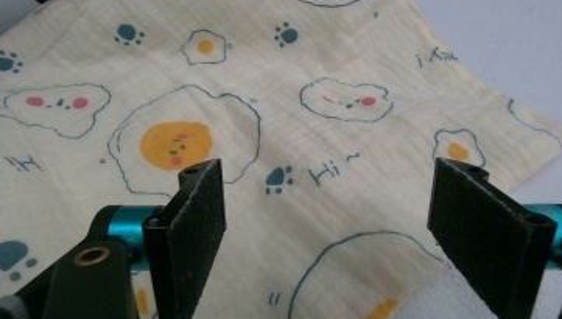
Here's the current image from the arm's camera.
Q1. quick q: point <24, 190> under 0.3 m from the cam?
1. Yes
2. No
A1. 1. Yes

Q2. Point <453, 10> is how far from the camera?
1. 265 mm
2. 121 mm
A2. 1. 265 mm

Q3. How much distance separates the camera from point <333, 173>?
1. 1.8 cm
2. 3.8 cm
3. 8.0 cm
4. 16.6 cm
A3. 4. 16.6 cm

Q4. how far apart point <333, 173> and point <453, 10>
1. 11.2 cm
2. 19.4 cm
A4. 2. 19.4 cm

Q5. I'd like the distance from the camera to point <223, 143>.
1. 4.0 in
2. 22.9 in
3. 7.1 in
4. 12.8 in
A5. 3. 7.1 in

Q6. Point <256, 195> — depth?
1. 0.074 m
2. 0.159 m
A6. 2. 0.159 m

